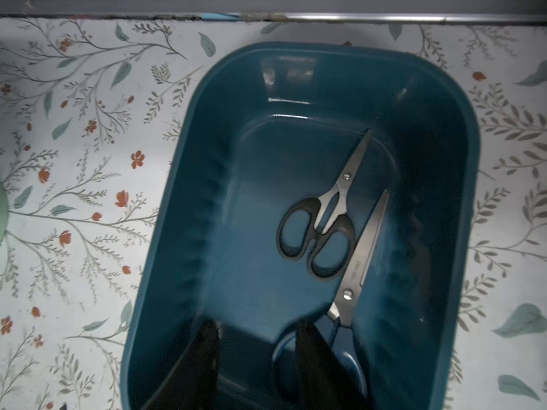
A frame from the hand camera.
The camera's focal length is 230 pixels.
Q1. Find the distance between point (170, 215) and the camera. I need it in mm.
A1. About 138mm.

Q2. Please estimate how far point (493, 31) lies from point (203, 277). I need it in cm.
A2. About 30cm.

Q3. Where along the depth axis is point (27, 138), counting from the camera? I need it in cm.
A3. About 24cm.

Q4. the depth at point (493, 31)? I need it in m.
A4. About 0.19m.

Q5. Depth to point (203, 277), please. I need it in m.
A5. About 0.19m.

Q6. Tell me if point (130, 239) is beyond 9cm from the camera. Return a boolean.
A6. True

